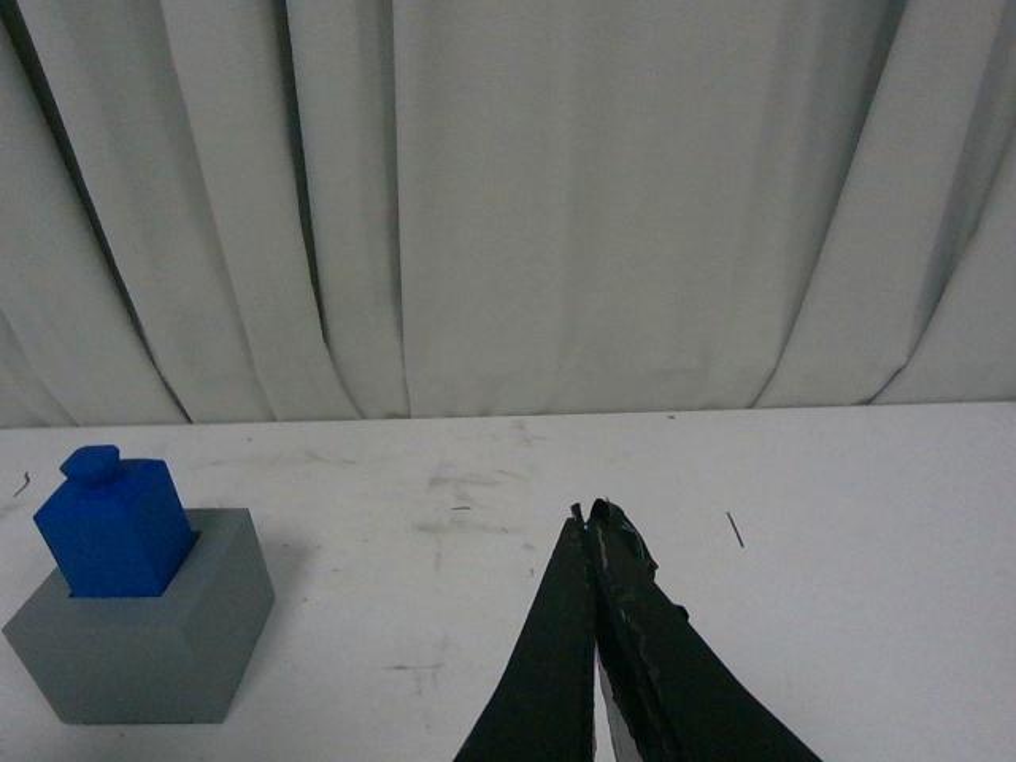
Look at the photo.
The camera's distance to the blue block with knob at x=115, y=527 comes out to thirty-one centimetres.
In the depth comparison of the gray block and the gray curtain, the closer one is the gray block.
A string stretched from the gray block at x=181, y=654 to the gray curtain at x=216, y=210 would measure thirty-one centimetres.
